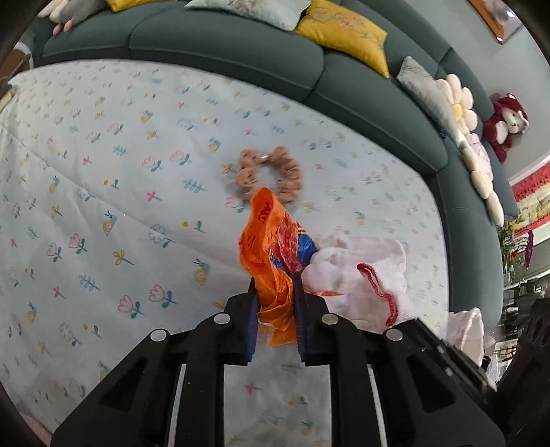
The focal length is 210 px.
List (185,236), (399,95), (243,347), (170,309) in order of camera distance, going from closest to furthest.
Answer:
(243,347), (170,309), (185,236), (399,95)

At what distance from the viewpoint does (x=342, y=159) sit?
0.287 meters

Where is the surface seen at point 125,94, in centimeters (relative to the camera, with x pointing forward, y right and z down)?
(19.6, -20.7, -17.8)

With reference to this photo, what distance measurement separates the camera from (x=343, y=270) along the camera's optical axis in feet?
0.489

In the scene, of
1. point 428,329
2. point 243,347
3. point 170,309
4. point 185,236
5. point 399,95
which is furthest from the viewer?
point 399,95

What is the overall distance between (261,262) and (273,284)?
0.013 metres

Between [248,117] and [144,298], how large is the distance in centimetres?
24.0

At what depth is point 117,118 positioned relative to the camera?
0.594ft

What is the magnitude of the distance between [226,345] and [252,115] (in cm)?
26.7

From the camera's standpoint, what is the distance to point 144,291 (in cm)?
14.4

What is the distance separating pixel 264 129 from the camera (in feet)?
0.834

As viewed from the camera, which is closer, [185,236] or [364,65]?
[185,236]

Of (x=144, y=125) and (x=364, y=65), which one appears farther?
(x=364, y=65)

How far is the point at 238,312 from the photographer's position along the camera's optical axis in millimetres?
85

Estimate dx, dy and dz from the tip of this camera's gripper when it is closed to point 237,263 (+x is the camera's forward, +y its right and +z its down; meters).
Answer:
(0.052, -0.034, 0.000)

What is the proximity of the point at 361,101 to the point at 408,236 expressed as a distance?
21.42 inches

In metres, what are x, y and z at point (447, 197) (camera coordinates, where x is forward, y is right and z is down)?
(0.685, 0.735, -0.111)

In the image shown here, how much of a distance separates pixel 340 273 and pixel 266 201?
0.077m

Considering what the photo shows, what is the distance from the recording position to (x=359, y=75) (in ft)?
1.926

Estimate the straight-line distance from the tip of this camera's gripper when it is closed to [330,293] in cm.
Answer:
4.4

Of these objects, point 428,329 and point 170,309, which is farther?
point 170,309

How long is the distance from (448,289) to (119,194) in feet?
1.712

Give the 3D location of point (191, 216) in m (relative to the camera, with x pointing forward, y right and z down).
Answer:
(0.182, -0.076, -0.007)

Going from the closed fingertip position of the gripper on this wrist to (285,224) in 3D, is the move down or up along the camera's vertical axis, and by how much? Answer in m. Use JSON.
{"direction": "up", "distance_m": 0.034}

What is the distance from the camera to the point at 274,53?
0.505 m

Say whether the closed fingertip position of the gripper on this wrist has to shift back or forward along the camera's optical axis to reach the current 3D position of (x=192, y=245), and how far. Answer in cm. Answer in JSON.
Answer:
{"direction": "forward", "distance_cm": 4.2}

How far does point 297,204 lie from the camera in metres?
0.228
